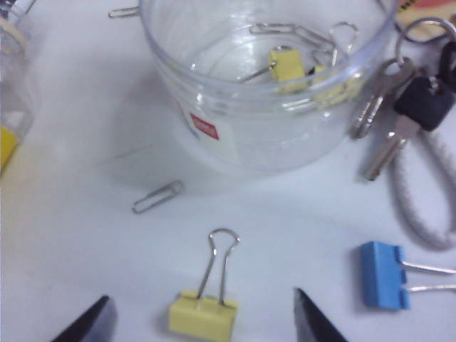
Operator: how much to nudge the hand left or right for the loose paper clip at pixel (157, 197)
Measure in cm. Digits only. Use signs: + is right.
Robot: -3.1
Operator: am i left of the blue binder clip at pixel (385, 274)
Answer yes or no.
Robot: yes
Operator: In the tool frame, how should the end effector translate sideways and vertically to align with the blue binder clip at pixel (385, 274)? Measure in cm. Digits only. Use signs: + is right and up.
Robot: 7.0, -2.1
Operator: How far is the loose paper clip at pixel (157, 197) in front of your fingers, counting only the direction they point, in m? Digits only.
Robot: 0.074
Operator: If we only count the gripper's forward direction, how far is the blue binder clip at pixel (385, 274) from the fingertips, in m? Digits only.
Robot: 0.031
